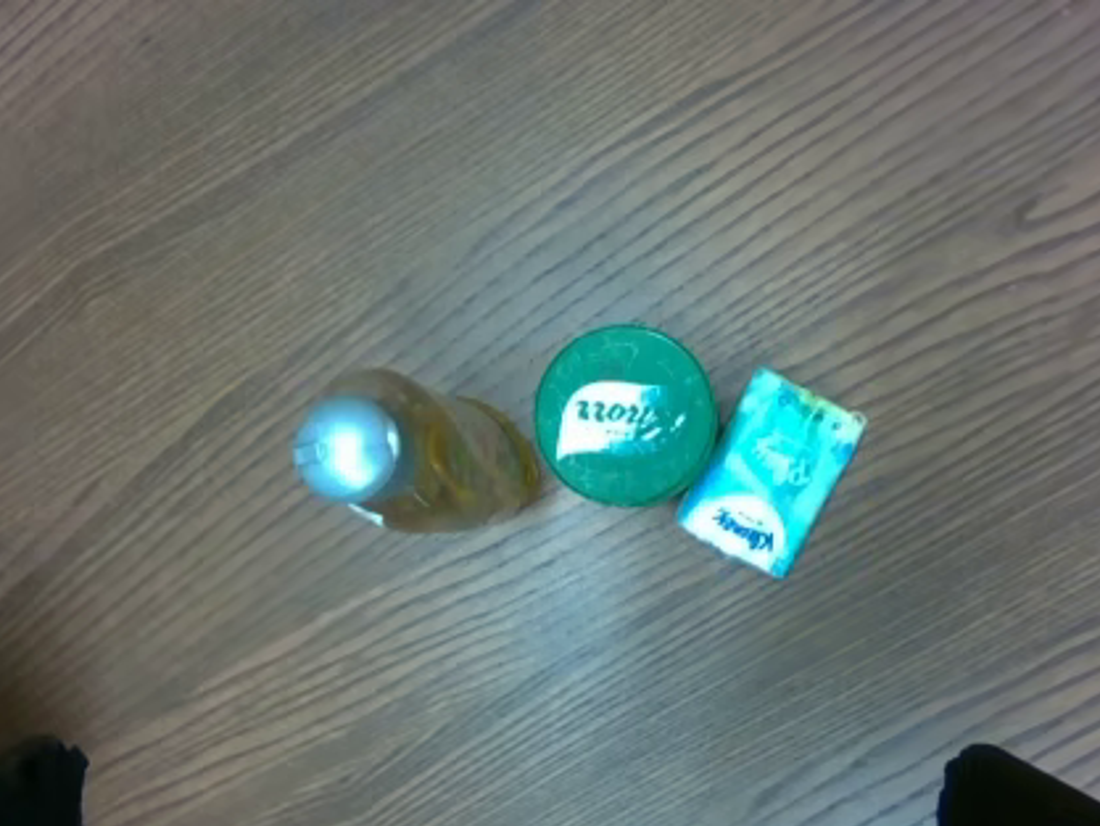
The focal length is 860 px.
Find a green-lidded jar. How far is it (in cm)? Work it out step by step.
Pixel: (626, 407)
Opposite edges: (536, 415), (716, 415)
Span in pixels = 716 - 536 = 180 px
True span ~ 6.3 cm
Distance = focal length * true span / span in pixels = 860 * 6.3 / 180 = 30.1 cm
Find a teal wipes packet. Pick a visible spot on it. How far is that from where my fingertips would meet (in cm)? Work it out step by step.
Where the fingertips would meet: pixel (531, 786), depth ~ 9.5 cm
Teal wipes packet: pixel (755, 500), depth ~ 35.2 cm
Ahead = object depth - fingertip depth = 35.2 - 9.5 = 25.7 cm
Right of the fingertips ~ 9.2 cm
Down from the fingertips ~ -2.3 cm
Distance = sqrt(ahead**2 + right**2 + down**2) = sqrt(25.7**2 + 9.2**2 + (-2.3)**2) = 27.4 cm
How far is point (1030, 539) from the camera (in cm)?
35.7
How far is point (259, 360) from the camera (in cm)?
42.2
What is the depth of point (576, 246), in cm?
39.4
